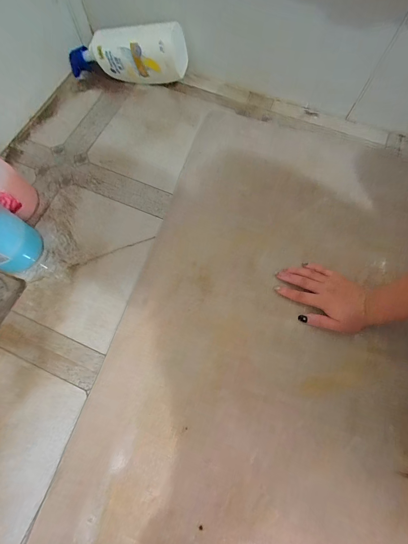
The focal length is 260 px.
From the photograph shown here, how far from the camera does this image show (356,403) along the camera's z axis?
1.202 ft

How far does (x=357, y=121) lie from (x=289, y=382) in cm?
54.6

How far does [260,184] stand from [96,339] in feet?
1.304

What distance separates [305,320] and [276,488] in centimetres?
22.3

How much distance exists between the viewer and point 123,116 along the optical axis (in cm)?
56.1

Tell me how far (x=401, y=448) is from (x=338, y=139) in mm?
537

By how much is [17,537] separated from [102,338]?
25.3 cm

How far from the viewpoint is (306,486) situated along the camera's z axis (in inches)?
13.34

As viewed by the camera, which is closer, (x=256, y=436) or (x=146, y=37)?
(x=256, y=436)

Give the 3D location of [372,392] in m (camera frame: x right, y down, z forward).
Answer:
(0.242, 0.173, 0.372)

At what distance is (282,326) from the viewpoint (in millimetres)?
404

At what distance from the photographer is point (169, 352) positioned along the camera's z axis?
393mm

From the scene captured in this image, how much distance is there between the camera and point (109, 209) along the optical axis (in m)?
0.480

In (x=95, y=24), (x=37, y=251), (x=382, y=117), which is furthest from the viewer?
(x=95, y=24)

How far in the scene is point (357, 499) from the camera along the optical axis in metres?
0.342

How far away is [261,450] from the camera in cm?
34.9

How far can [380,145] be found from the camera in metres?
0.526

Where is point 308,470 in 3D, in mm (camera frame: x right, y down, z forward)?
(139, 263, 344)

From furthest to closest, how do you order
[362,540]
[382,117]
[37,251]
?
[382,117] → [37,251] → [362,540]

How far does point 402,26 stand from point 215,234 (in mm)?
423

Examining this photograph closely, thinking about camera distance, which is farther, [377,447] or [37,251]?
[37,251]

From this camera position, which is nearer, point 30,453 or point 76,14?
point 30,453

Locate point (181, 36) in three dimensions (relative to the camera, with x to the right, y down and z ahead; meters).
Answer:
(-0.044, -0.466, 0.514)
